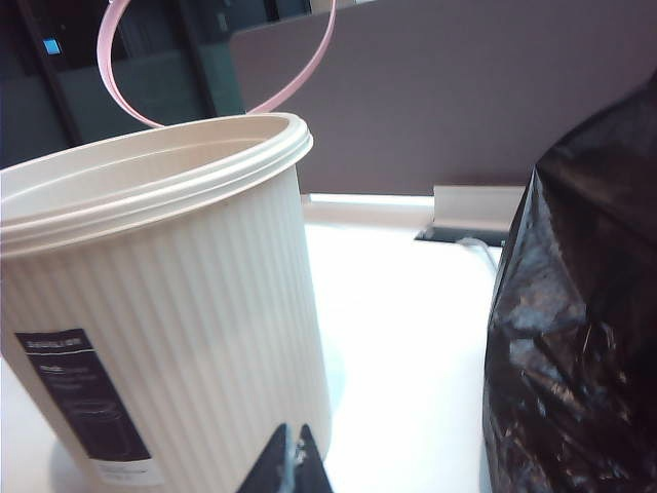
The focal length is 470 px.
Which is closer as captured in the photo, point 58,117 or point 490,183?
point 490,183

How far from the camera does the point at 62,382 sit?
0.254 m

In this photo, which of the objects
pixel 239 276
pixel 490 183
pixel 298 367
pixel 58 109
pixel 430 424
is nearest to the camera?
pixel 239 276

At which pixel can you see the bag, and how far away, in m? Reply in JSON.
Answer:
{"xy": [576, 338], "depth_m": 0.290}

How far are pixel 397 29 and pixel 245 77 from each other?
345mm

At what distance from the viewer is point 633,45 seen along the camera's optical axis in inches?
22.51

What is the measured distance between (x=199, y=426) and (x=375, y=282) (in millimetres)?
383

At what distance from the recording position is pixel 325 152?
911 mm

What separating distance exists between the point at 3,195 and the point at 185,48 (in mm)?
3588

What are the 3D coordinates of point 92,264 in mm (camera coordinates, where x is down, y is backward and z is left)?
(9, -214, 110)

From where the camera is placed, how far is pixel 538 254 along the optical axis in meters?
0.333

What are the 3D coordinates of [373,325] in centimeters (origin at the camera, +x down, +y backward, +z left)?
(9.3, -54.2, -4.5)

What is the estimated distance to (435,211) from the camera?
2.598 feet

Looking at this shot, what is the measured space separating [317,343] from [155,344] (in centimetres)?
14.8

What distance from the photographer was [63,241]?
0.204 m

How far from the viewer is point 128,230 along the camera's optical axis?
0.685ft

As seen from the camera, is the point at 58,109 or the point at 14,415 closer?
the point at 14,415

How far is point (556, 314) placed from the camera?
303 millimetres

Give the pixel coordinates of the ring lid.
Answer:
[221, 68]

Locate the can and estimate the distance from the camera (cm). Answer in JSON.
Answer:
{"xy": [175, 338], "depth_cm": 24.8}
